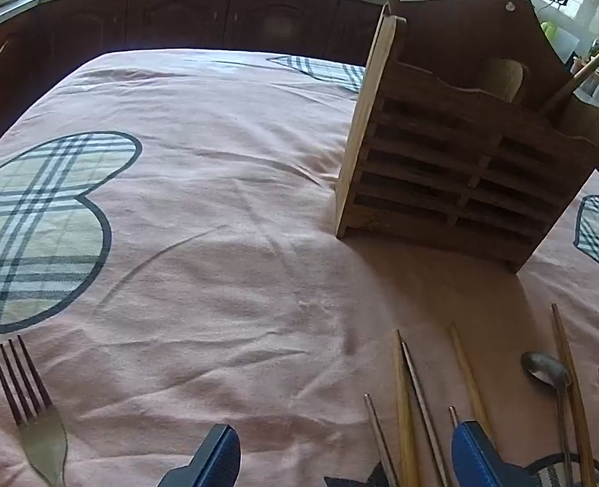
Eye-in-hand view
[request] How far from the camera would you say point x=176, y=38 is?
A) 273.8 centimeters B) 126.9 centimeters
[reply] B)
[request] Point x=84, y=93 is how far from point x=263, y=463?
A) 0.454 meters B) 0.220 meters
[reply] A)
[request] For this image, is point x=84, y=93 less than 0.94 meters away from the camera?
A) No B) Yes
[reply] B)
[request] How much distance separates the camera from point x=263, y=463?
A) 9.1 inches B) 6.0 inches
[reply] B)
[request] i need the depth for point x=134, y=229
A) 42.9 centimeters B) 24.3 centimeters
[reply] B)
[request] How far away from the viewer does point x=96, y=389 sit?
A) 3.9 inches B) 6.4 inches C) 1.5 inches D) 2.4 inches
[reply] B)
